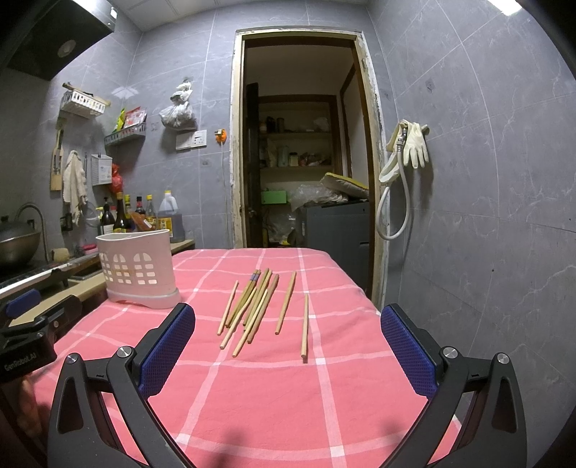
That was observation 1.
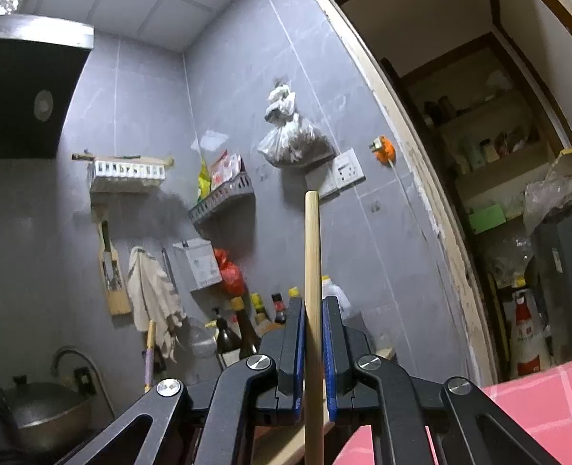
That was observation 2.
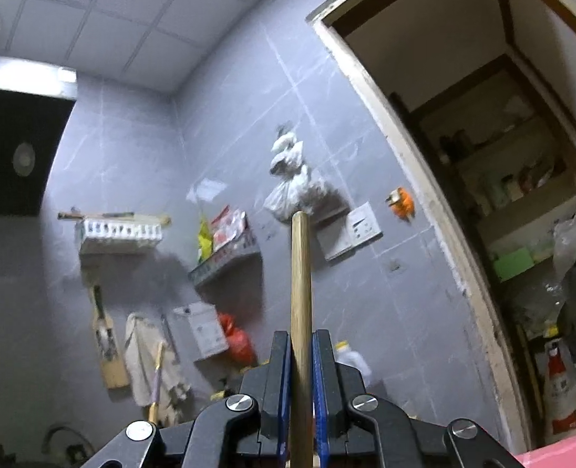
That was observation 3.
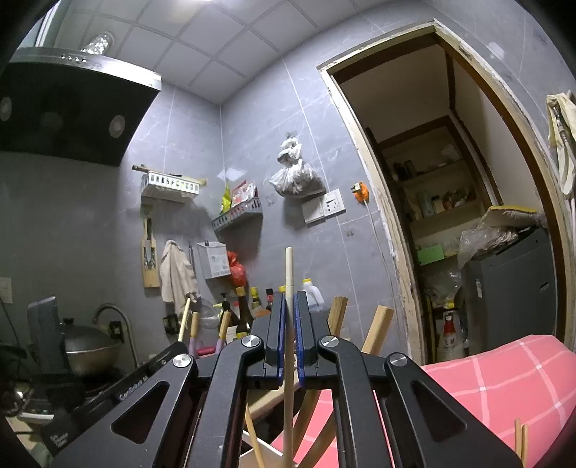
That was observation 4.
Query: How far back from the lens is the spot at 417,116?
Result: 1586mm.
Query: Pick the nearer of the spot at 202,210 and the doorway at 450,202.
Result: The spot at 202,210.
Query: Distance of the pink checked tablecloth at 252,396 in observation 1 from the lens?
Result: 154mm.
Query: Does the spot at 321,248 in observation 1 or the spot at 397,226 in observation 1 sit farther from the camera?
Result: The spot at 321,248 in observation 1.
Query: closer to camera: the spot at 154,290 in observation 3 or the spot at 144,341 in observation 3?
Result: The spot at 144,341 in observation 3.
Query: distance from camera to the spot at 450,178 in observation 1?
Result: 619mm.
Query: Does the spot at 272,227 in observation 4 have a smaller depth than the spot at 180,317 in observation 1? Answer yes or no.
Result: No.
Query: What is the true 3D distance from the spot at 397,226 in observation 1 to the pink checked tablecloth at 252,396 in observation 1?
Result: 1064mm.
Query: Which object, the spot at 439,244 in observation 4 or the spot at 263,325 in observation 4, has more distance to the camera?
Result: The spot at 439,244 in observation 4.
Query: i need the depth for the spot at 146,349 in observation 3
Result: 789mm.
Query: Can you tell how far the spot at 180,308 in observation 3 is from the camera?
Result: 965mm.
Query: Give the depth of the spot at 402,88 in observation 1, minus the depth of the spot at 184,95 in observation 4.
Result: -319mm.
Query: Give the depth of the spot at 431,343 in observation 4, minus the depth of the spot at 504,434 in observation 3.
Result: 705mm.
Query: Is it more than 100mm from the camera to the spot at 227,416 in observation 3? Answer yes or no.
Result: No.
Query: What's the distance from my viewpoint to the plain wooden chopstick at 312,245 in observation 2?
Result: 138mm.
